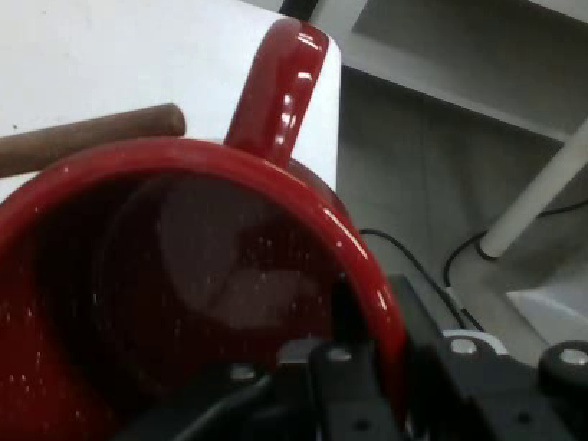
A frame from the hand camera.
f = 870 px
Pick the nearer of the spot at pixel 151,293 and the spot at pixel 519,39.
the spot at pixel 151,293

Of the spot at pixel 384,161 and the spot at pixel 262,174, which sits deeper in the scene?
the spot at pixel 384,161

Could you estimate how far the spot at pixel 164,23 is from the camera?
25.6 in

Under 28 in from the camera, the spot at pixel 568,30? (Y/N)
N

